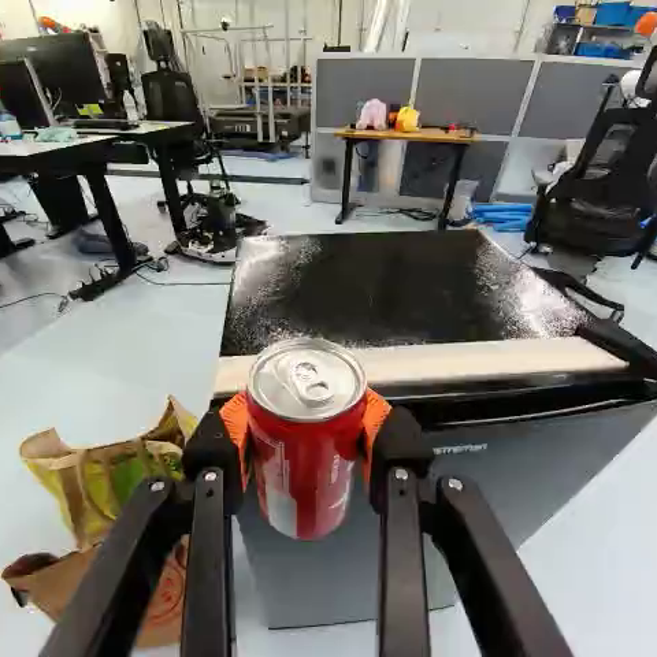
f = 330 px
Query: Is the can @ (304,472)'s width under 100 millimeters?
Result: Yes.
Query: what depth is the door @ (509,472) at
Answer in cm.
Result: ~37.5 centimeters.
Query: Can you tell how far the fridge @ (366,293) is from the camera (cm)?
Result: ~44.7 centimeters.
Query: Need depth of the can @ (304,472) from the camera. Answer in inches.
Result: ~6.0 inches.
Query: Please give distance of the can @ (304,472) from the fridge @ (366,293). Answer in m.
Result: ~0.333 meters.
